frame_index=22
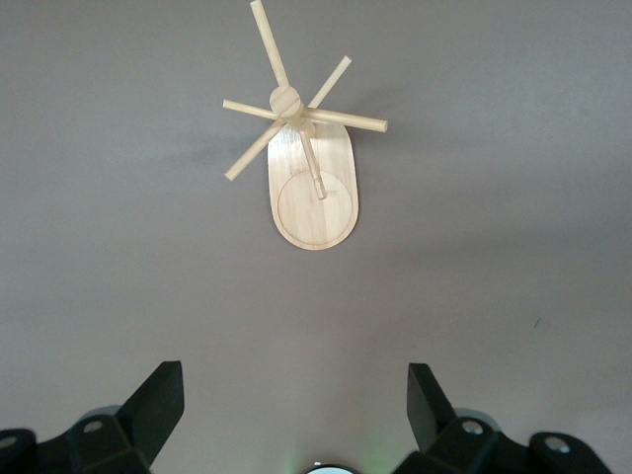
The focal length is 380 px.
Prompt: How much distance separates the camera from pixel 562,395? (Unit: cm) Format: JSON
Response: {"estimate_cm": 67.1}

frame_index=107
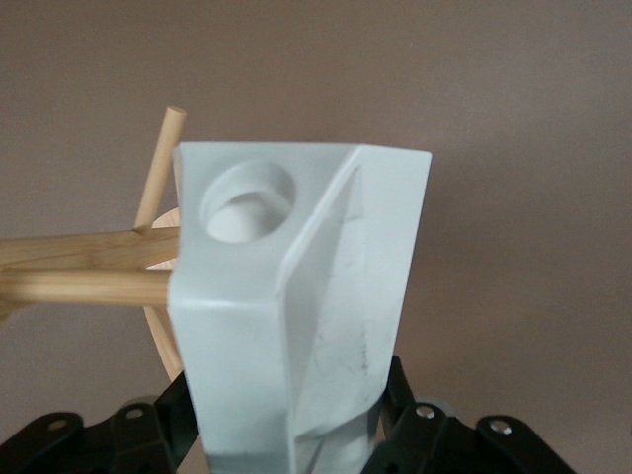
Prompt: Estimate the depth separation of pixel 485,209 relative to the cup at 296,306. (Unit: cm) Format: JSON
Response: {"estimate_cm": 29.7}

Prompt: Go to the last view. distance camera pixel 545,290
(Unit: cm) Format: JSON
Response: {"estimate_cm": 39.3}

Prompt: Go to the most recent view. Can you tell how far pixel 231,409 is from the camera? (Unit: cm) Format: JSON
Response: {"estimate_cm": 9.4}

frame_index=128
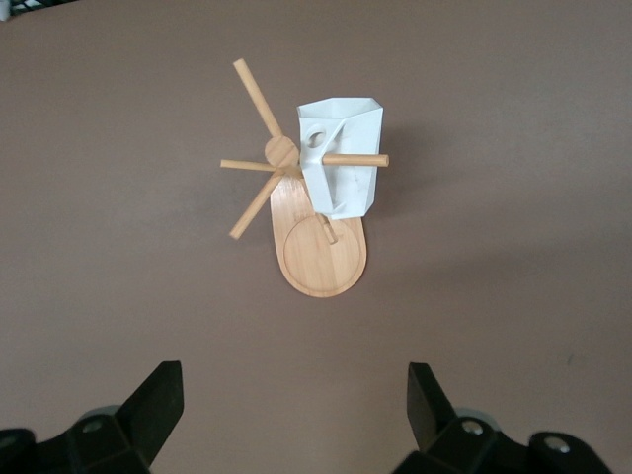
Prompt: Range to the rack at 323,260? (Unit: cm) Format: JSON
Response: {"estimate_cm": 59.7}

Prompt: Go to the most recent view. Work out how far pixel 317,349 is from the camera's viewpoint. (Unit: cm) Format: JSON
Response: {"estimate_cm": 62.0}

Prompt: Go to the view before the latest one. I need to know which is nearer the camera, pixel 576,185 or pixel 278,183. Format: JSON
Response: {"estimate": "pixel 278,183"}

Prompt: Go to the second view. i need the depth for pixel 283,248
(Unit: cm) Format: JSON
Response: {"estimate_cm": 8.2}

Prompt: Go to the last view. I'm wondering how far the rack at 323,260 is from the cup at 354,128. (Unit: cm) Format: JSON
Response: {"estimate_cm": 30.5}

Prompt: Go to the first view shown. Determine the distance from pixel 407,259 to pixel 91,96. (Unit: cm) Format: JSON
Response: {"estimate_cm": 56.4}

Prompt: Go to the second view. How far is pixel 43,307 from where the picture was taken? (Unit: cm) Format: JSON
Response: {"estimate_cm": 36.1}

